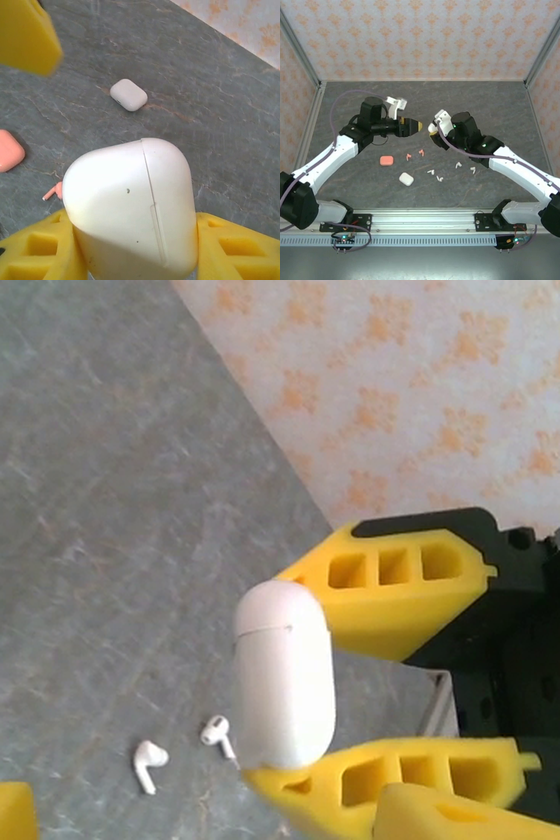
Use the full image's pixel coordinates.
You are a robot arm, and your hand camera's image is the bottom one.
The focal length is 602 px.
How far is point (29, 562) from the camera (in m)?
0.391
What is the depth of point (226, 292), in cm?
70.9
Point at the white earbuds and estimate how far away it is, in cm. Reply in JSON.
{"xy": [148, 764], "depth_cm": 38.1}
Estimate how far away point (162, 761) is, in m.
0.387
